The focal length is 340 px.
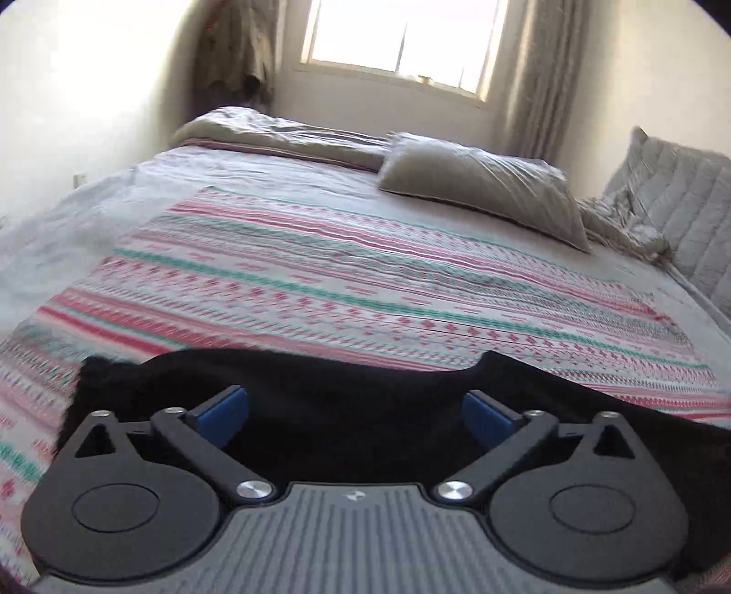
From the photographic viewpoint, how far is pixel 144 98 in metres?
1.216

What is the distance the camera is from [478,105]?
1.967 m

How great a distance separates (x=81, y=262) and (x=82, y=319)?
119 millimetres

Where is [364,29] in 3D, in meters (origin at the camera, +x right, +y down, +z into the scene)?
(0.049, -2.029, 1.797)

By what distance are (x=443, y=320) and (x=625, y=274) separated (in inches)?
28.99

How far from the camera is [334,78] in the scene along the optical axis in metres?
1.962

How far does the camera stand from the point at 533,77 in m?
1.698

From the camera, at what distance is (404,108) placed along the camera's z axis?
2.066 metres

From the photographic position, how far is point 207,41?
1.442 metres

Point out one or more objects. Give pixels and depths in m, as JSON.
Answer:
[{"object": "striped blanket", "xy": [365, 283], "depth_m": 0.405}]

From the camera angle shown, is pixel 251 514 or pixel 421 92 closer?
pixel 251 514

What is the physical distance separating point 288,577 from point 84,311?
0.318 meters

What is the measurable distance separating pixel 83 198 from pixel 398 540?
65.9 centimetres

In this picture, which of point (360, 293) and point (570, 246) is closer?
point (360, 293)

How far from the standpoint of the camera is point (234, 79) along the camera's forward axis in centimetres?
160.5

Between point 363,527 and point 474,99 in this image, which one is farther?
point 474,99

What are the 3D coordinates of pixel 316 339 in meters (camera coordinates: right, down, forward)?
(-0.037, 0.023, 0.305)

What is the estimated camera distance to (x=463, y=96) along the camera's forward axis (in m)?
1.954
